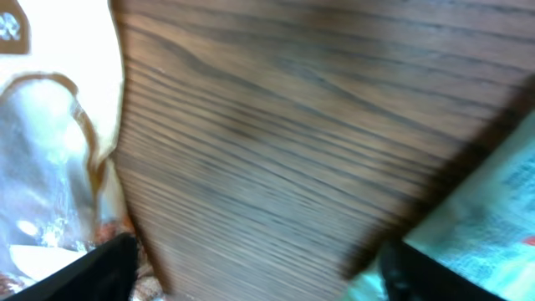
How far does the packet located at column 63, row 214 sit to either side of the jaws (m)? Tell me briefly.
About 0.107m to the left.
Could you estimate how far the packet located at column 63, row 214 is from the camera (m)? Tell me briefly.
0.143m or so.
